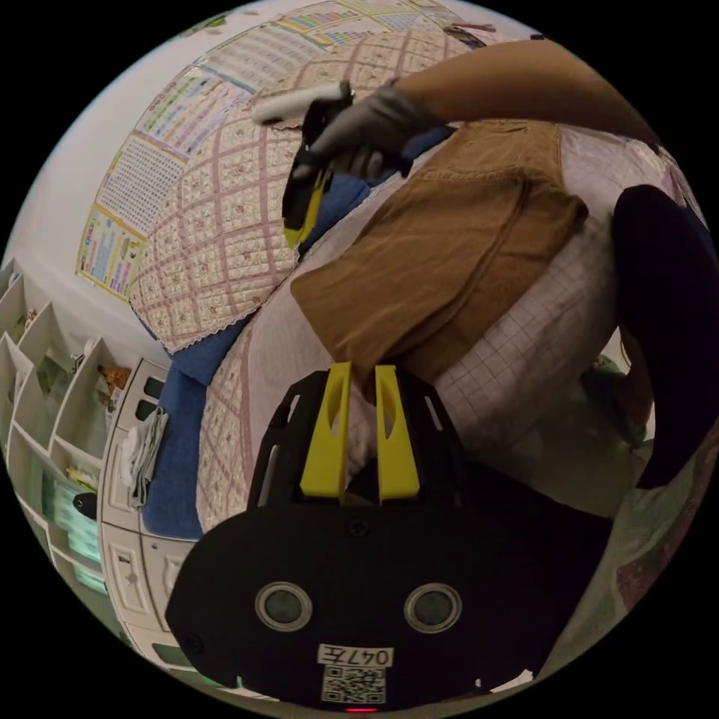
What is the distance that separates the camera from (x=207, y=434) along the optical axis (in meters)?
0.988

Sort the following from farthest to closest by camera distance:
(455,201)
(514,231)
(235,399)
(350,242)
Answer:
1. (235,399)
2. (350,242)
3. (455,201)
4. (514,231)

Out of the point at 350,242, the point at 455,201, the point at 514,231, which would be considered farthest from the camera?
the point at 350,242

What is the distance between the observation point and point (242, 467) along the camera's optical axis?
0.621 m

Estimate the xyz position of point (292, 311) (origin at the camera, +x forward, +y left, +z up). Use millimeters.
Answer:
(746, 253, 201)

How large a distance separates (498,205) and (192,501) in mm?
1732

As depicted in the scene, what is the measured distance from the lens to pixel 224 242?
79.5cm

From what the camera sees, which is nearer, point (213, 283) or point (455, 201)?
point (455, 201)

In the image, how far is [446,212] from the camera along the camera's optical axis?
1.349 ft

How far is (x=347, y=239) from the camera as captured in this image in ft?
2.370

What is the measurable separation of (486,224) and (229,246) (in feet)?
3.468

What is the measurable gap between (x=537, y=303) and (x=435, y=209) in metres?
0.361

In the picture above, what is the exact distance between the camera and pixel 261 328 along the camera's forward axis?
2.923 feet

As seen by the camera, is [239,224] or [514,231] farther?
[239,224]

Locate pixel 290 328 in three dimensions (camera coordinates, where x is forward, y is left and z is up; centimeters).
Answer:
(70.5, 24.5, 13.1)

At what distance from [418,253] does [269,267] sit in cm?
78.1

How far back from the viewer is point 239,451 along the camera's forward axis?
2.194 feet

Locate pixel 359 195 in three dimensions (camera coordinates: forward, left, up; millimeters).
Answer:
(825, 4, 824)

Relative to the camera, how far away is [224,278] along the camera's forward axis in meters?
0.884

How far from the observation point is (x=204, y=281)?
0.880m

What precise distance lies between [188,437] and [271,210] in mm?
1346

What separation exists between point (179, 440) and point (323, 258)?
51.07 inches

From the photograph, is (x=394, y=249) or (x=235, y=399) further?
(x=235, y=399)
